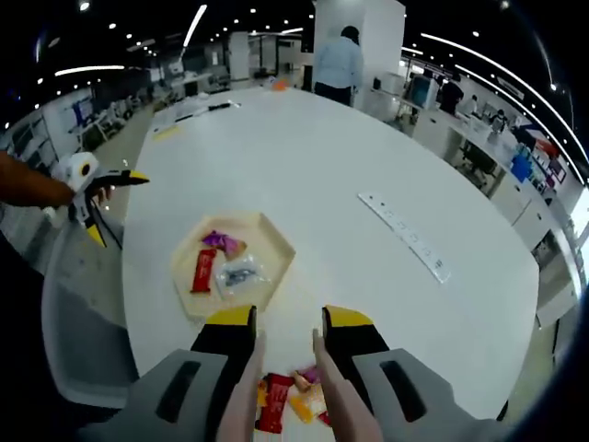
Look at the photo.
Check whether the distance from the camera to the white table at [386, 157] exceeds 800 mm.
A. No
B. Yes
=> A. No
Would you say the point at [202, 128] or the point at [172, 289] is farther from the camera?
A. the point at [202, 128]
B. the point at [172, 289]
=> A. the point at [202, 128]
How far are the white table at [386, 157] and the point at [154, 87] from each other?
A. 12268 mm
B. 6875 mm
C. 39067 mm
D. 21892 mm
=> B. 6875 mm
